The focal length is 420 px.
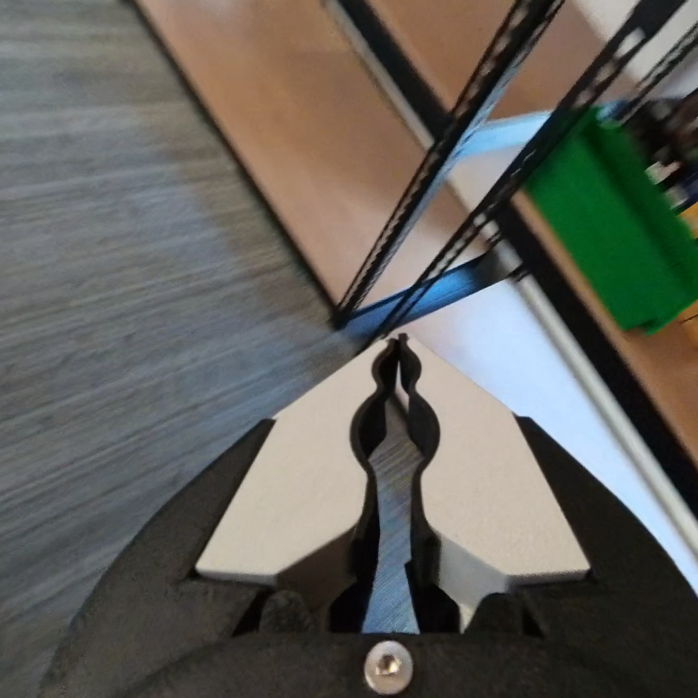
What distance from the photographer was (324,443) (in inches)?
3.52

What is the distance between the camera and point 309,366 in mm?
1101

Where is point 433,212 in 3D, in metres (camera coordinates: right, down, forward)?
(0.282, -0.429, 1.345)

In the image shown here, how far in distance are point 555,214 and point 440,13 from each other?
1.306 feet

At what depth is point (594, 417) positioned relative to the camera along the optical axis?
1204 mm

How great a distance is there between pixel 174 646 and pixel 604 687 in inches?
2.15

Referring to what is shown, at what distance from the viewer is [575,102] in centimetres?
47.0

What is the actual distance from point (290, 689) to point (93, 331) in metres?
1.085

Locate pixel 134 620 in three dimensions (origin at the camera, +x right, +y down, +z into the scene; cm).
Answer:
(-3.0, 3.9, 6.1)

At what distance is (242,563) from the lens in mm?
66

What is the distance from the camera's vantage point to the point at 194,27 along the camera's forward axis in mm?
1338

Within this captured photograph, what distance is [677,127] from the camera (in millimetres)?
567

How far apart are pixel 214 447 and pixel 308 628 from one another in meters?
0.962

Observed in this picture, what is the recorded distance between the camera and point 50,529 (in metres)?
0.819

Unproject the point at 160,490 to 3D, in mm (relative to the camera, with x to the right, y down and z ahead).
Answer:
(-375, 297, 891)

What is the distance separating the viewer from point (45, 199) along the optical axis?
1084 mm
